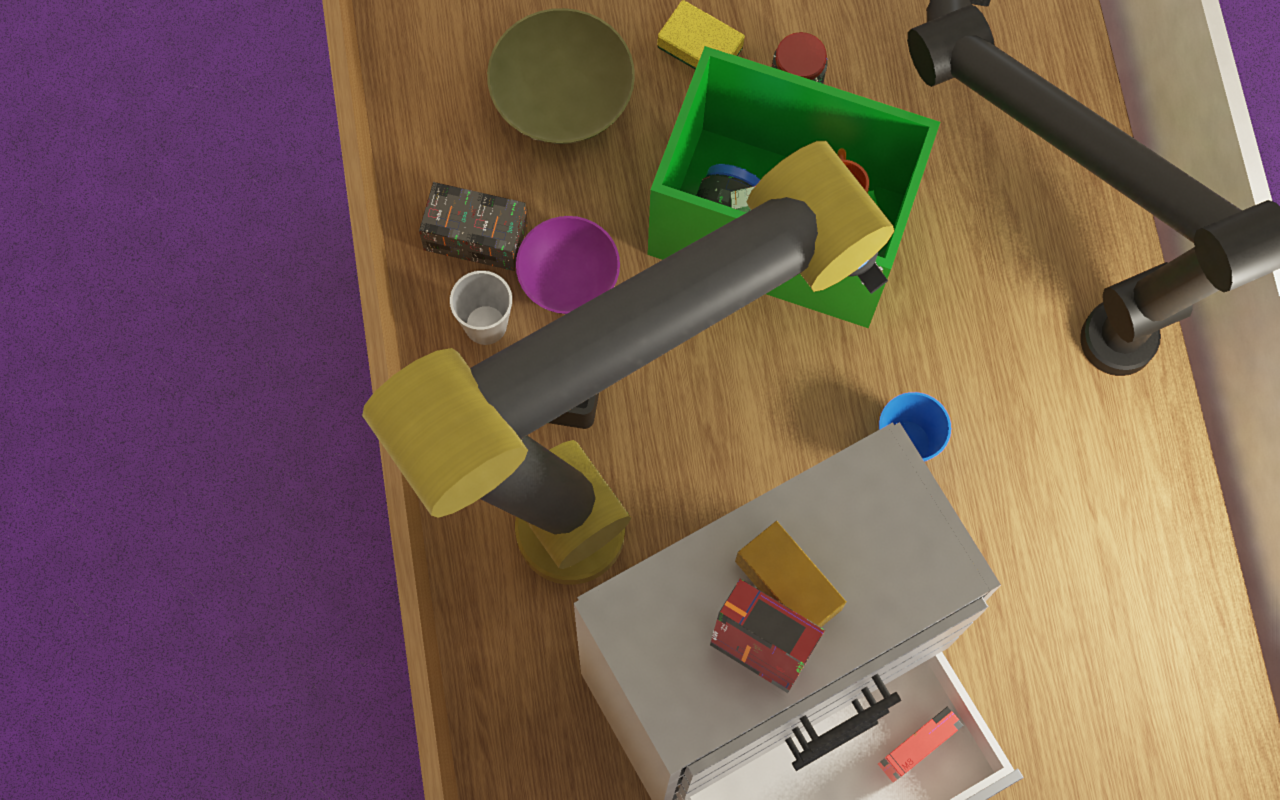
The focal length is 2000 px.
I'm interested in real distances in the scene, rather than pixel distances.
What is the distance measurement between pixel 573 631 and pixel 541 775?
7.01 inches

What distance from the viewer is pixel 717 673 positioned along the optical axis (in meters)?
1.974

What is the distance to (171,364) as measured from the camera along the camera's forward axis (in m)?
3.474

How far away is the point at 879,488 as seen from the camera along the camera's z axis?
2029 mm

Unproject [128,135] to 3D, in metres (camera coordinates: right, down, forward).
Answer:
(-0.918, -0.475, 3.594)

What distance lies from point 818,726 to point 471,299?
2.269 feet

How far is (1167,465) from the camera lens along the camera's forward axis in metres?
2.519

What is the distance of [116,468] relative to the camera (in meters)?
3.420

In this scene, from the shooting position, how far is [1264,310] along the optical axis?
2351 millimetres

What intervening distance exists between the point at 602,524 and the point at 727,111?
599 mm

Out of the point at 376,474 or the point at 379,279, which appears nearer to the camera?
the point at 379,279

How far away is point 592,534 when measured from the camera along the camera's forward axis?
2.286 meters

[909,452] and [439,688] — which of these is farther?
[439,688]

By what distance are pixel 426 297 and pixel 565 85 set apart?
34.5cm

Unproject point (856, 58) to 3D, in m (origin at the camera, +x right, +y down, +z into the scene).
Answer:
(0.289, -0.456, 2.673)

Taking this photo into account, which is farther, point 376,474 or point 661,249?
point 376,474

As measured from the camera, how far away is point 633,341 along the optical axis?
1853 mm
